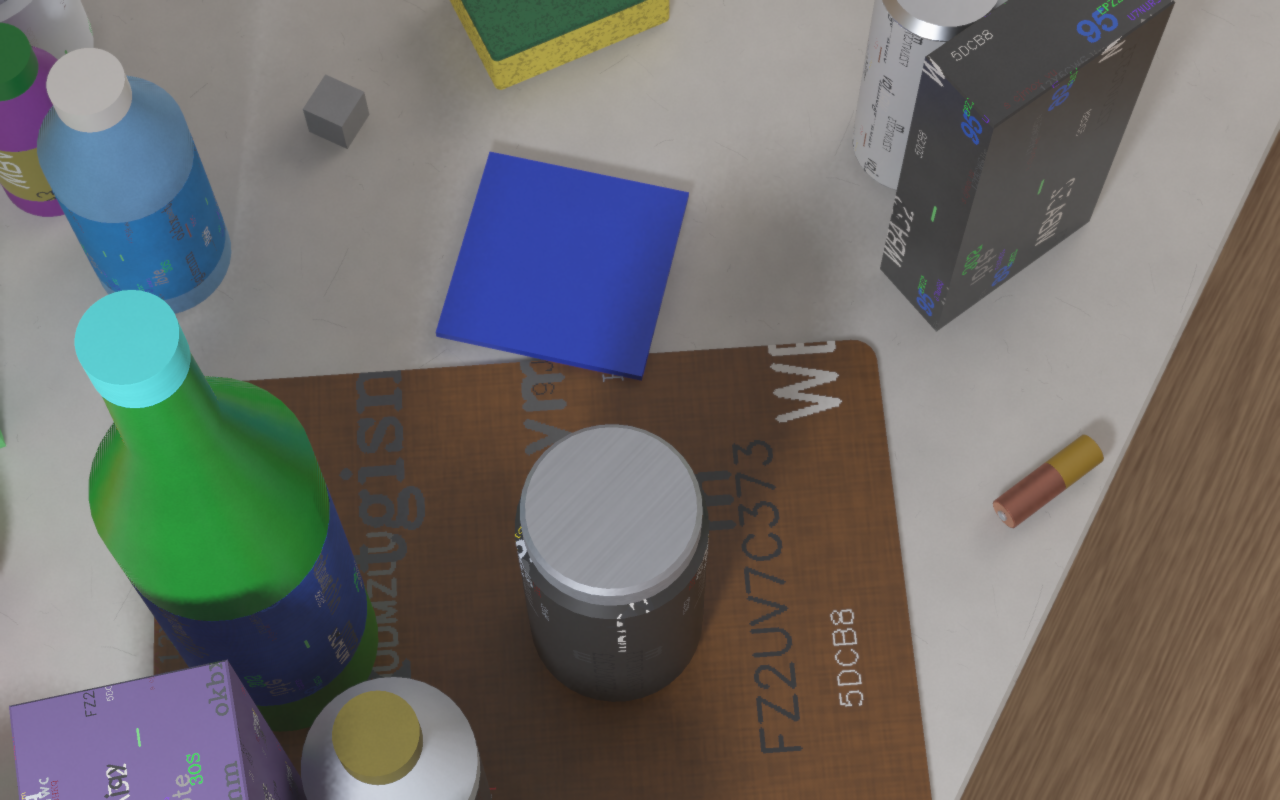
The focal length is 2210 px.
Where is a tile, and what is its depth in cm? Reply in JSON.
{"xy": [563, 265], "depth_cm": 97.3}
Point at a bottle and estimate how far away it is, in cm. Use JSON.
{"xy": [131, 181], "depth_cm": 87.5}
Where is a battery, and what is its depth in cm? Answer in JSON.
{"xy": [1048, 481], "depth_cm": 92.6}
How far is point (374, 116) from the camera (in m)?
1.012
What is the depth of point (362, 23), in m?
1.032
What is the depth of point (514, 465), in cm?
94.2
